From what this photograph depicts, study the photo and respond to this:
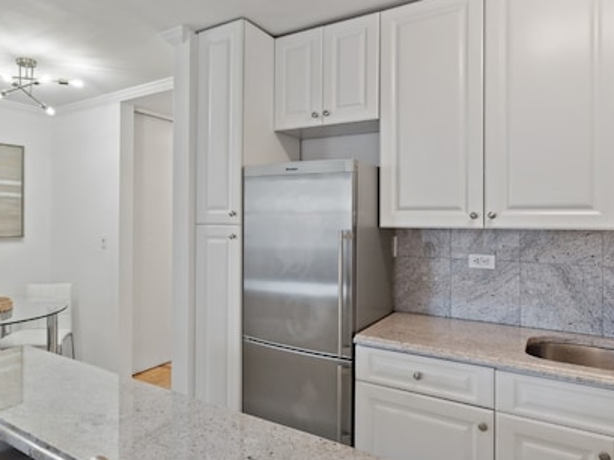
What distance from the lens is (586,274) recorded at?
220 centimetres

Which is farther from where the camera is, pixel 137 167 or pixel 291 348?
pixel 137 167

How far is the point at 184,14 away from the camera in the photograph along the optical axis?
2.21m

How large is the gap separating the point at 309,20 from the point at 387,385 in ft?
5.87

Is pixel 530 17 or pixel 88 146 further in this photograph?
pixel 88 146

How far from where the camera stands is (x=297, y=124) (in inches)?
96.5

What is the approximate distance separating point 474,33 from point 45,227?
3798 mm

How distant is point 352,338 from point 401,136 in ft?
3.17

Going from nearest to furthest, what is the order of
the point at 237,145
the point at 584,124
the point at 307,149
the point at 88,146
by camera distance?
the point at 584,124 < the point at 237,145 < the point at 307,149 < the point at 88,146

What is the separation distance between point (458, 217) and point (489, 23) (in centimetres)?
84

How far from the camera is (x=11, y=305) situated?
278cm

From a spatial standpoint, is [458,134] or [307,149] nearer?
[458,134]

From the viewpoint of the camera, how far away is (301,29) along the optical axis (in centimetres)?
244

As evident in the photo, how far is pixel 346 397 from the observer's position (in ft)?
6.78

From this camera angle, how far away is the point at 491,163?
206cm

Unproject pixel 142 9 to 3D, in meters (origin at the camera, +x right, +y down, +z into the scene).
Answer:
(-0.81, -1.09, 2.14)

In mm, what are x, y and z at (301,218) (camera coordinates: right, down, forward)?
(-34, -54, 2132)

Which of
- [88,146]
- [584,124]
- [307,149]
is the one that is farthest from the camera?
[88,146]

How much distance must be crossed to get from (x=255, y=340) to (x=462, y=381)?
0.95 metres

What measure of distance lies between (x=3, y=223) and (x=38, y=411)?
3.31 metres

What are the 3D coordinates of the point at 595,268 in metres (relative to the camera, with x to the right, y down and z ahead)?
(1.24, 0.16, 2.19)

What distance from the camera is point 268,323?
2.23 meters

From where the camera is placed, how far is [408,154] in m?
2.21
